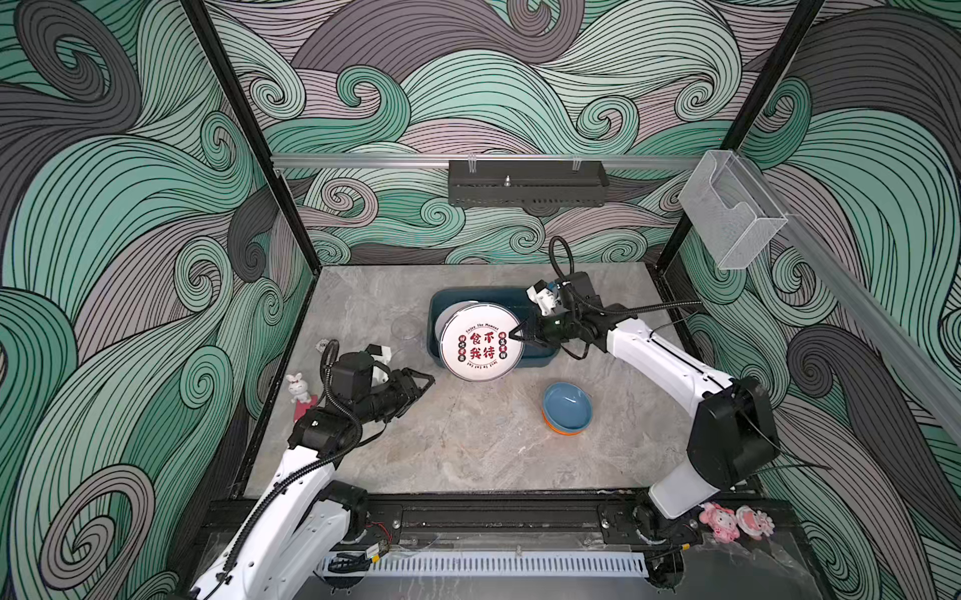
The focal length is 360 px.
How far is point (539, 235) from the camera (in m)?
1.212
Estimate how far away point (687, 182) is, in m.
0.986
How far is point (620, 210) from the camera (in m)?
1.135
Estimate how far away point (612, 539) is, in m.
0.729
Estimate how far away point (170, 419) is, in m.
0.684
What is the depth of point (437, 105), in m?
0.892
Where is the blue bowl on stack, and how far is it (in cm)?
(566, 406), 86.0 cm
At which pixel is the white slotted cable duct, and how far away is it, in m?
(578, 564), 0.709 m
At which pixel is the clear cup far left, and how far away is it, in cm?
(405, 329), 106.0 cm
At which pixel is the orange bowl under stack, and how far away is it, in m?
(568, 434), 0.840 m
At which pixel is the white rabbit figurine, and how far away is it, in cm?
(296, 388), 86.3 cm
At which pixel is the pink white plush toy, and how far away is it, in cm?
(756, 524), 72.2 cm
